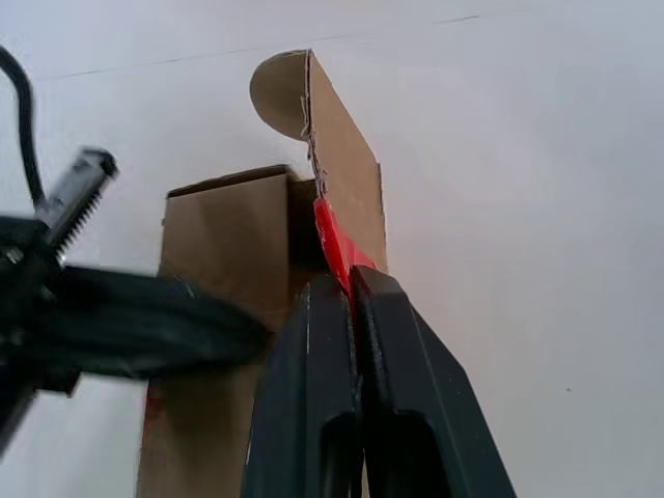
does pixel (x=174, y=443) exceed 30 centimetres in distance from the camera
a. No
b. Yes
a

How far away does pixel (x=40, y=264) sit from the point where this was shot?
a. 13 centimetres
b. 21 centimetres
a

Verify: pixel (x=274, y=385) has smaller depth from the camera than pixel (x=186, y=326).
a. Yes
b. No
a

